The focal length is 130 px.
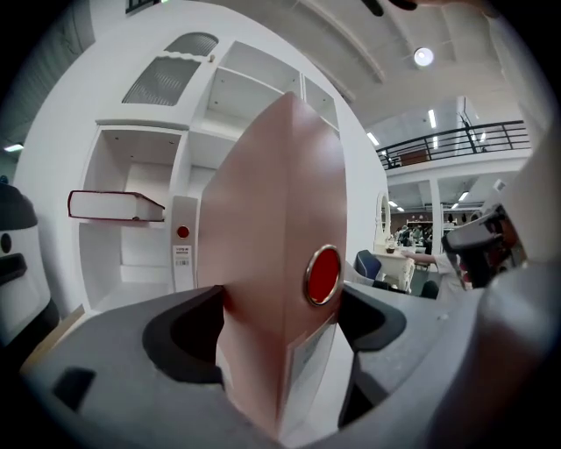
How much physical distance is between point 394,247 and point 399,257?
240 mm

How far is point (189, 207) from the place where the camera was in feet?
0.882

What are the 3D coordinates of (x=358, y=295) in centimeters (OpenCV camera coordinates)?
(5.1, 4.8, 7.3)

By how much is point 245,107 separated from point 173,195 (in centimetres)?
55.3

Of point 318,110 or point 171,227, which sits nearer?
point 171,227

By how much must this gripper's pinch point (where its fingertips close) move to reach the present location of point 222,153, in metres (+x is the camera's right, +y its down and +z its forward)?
(-0.205, -0.287, 0.291)

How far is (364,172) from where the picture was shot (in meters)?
1.334

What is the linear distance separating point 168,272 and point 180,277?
31 millimetres

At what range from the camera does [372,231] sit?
1415 mm

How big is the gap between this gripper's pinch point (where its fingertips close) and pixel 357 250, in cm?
130.6

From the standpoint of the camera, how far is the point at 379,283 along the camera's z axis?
32.87 inches

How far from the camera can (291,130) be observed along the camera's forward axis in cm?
6.1

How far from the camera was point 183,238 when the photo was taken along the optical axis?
259 mm

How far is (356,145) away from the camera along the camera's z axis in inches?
50.58

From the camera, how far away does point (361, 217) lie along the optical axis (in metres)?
1.228

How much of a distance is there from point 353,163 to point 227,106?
122.7 centimetres

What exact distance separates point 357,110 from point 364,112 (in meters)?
0.288

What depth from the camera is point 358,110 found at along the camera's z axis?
11.889 ft

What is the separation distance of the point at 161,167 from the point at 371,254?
1.786 m

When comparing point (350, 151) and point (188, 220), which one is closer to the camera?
point (188, 220)

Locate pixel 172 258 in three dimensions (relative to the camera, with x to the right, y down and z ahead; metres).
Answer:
(-0.243, 0.083, 0.244)

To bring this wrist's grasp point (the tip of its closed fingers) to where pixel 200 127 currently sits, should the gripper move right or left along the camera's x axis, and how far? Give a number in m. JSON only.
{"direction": "left", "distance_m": 0.353}

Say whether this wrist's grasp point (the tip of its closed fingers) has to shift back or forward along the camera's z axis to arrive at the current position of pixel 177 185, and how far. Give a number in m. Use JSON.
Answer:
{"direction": "forward", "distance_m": 0.165}

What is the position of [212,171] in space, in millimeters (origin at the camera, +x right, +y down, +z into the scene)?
(-296, -220, 525)

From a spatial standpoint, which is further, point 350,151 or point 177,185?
point 350,151

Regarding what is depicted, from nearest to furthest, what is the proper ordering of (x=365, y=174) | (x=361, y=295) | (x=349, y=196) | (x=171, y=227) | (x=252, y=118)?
(x=361, y=295) → (x=171, y=227) → (x=252, y=118) → (x=349, y=196) → (x=365, y=174)

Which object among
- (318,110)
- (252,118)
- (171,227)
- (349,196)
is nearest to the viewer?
(171,227)
